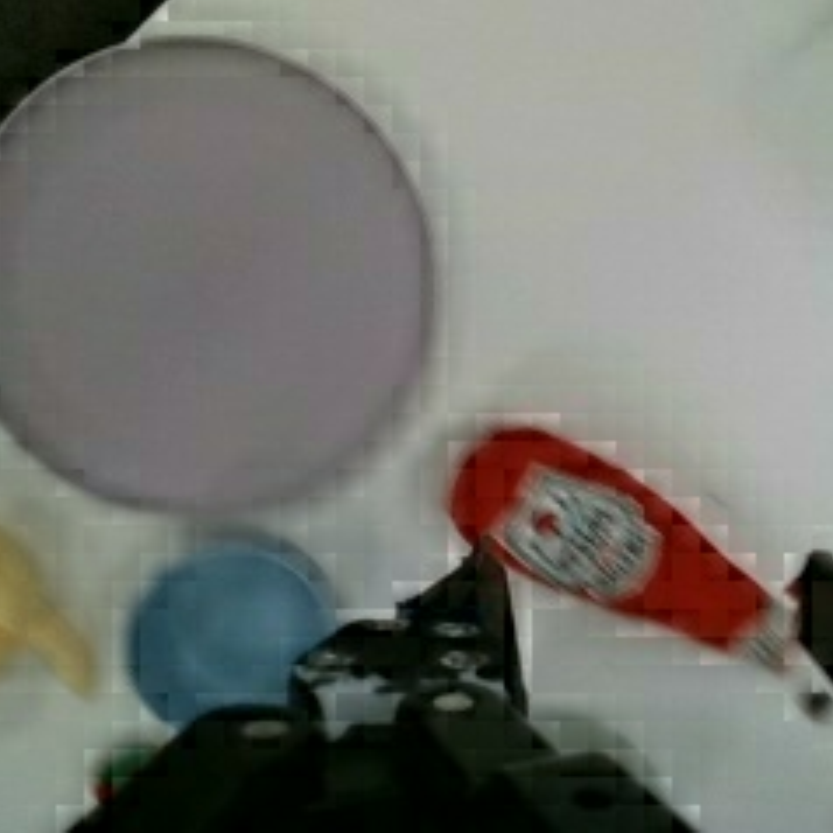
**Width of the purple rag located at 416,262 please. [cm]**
I don't see any purple rag in this image.

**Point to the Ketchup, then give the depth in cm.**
610,554, 56 cm

